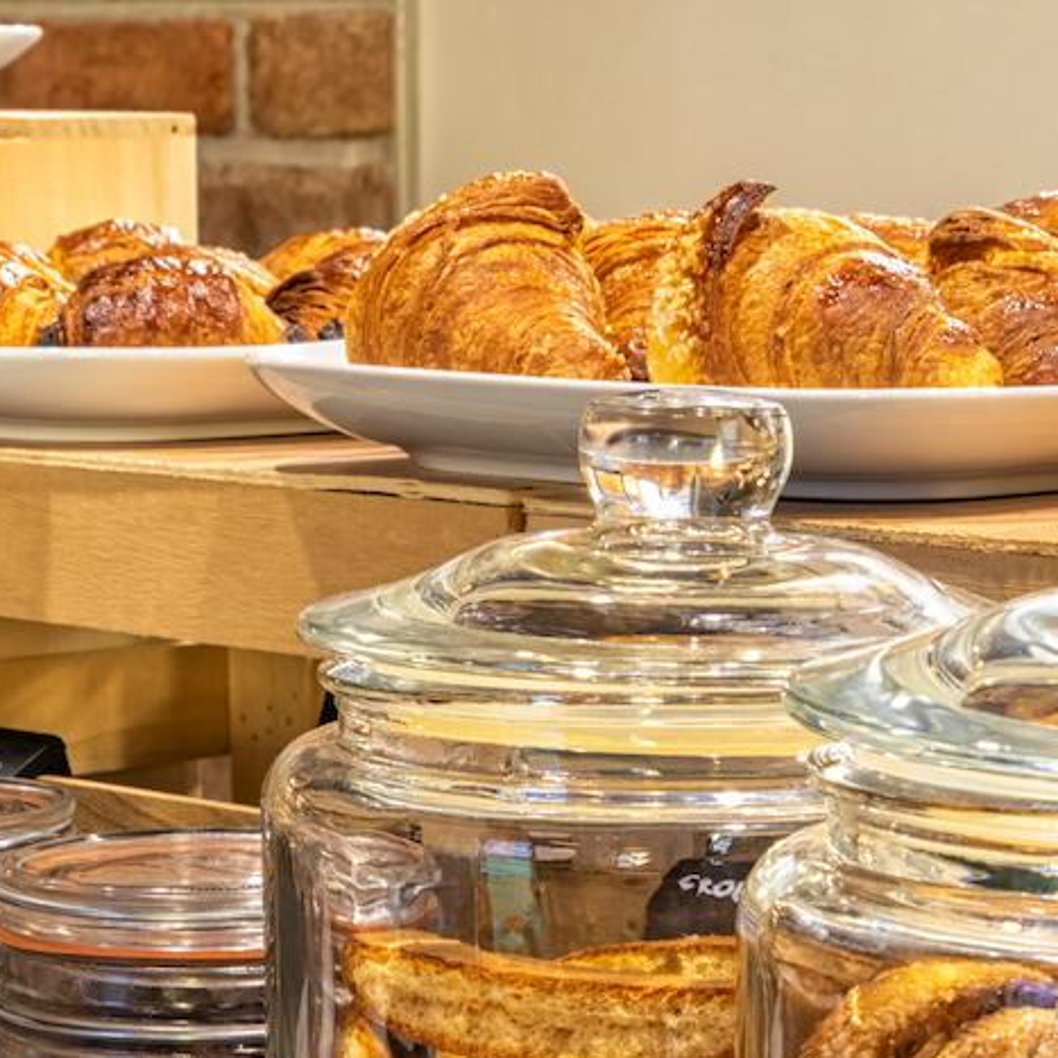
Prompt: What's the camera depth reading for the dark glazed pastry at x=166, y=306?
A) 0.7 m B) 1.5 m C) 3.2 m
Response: B

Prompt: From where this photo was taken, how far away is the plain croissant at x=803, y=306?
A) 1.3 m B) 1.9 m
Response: A

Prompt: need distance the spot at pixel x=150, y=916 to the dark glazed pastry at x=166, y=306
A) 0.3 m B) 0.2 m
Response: A

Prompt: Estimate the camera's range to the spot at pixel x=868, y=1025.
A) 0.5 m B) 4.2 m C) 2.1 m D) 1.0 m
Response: D

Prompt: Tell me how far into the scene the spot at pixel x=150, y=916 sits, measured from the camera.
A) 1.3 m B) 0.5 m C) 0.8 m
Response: A

